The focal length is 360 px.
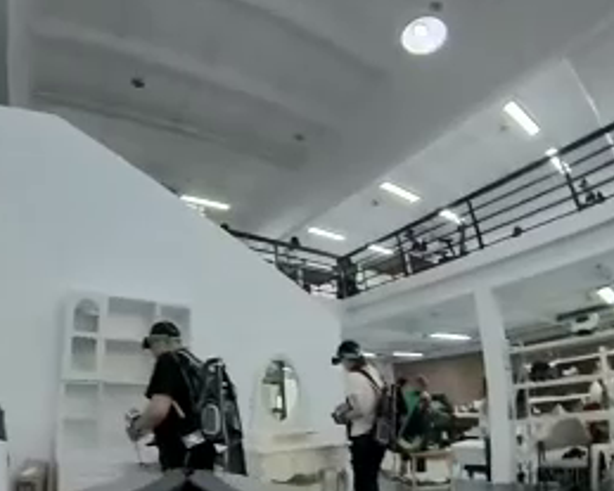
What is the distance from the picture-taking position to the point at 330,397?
3.875m

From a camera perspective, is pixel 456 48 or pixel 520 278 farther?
pixel 456 48

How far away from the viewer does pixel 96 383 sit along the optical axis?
2.191 meters

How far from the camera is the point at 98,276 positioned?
8.685 feet

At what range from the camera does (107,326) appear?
8.122 feet

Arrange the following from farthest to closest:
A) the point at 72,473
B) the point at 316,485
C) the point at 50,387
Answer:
1. the point at 316,485
2. the point at 50,387
3. the point at 72,473

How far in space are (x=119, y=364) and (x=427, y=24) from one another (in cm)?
516.0

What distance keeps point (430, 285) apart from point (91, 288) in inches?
191.71

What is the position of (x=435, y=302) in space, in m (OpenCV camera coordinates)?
(1.982, 0.825, 5.654)

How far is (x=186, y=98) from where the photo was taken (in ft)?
21.687

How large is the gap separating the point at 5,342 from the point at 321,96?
681.1cm

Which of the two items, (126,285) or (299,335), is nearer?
(126,285)

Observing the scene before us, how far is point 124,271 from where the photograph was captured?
110.93 inches

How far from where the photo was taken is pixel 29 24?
4.039 metres

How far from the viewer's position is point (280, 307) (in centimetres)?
383.4

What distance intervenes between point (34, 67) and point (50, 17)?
112.1 centimetres

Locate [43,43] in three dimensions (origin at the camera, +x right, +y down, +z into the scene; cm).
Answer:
(-408.4, -365.4, 467.3)

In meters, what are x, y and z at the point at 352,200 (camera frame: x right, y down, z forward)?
(1.129, -1.121, 9.369)

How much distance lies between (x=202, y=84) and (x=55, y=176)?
4368 millimetres

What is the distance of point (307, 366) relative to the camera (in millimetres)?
3798

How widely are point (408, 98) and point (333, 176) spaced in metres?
2.297

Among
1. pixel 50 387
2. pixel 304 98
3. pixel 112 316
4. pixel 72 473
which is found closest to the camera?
pixel 72 473

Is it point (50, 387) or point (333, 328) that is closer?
point (50, 387)
